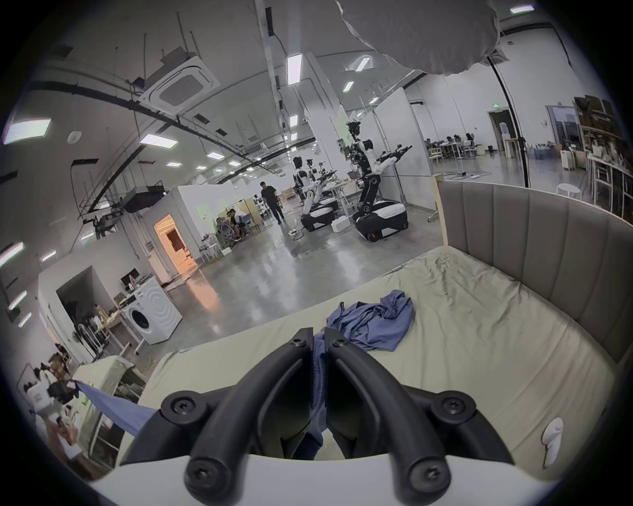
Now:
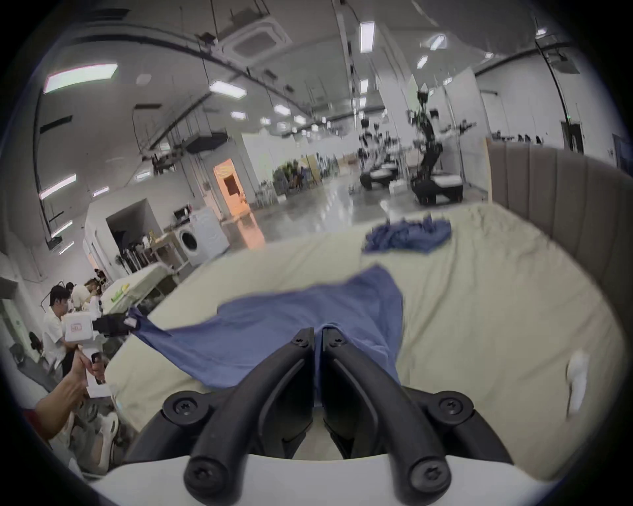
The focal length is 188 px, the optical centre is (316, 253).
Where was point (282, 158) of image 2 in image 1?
[222, 206]
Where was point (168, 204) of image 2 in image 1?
[114, 269]
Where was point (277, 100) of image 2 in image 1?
[209, 146]
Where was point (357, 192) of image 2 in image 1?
[301, 236]
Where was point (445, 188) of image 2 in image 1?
[389, 218]
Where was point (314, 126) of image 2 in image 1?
[249, 168]
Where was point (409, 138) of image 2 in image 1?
[343, 169]
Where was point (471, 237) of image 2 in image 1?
[437, 312]
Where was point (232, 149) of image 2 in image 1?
[170, 204]
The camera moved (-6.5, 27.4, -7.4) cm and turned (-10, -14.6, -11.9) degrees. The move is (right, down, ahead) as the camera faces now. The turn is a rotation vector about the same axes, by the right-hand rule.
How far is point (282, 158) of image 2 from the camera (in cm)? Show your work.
In image 1: (222, 206)
Lens distortion: too large to triangulate
Depth by eye ~ 672.7 cm
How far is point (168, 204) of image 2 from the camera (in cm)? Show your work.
In image 1: (114, 269)
Lens distortion: too large to triangulate
Depth by eye ~ 552.5 cm
